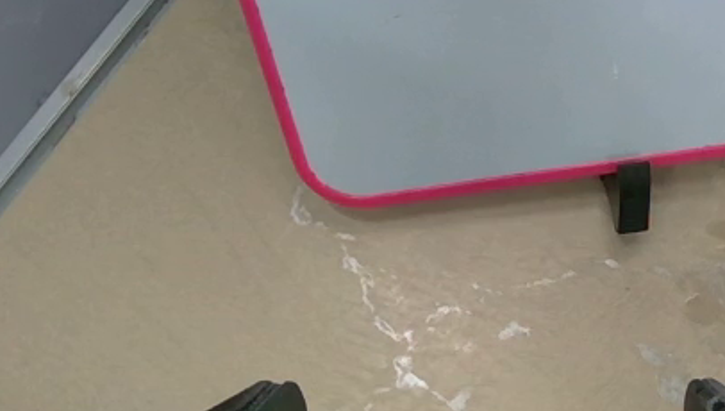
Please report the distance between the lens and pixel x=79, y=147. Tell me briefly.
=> It's roughly 38.1 centimetres from the lens.
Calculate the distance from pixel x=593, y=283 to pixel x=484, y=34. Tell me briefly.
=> ~11.5 centimetres
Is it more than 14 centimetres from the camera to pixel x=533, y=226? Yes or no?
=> Yes.
